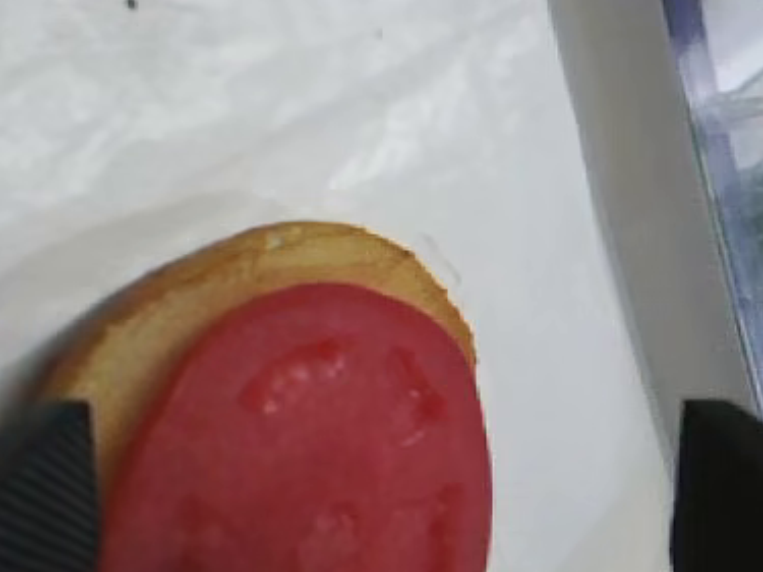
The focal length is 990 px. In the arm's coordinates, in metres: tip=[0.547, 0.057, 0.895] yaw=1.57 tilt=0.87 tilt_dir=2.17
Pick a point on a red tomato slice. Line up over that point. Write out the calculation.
Red tomato slice: at (298, 520)
Spot straight below the gripper: (205, 441)
Gap right in the picture: about 0.019 m
Gap up in the picture: about -0.015 m
Picture right, in the arm's axes = (cos(yaw), sin(yaw)) = (cos(1.57), sin(1.57)) = (0.001, 1.000)
Picture up, in the arm's axes = (-sin(yaw), cos(yaw)) = (-1.000, 0.001)
Move = gap right * picture right + gap up * picture up = 0.019 * (0.001, 1.000) + (-0.015) * (-1.000, 0.001) = (0.015, 0.019) m
Goal = tip + move = (0.547, 0.057) + (0.015, 0.019) = (0.562, 0.076) m
Distance to move = sqrt(0.015^2 + 0.019^2) = 0.024 m
Lined up before moving (within 0.02 m)? 0.024 >= 0.02, so no
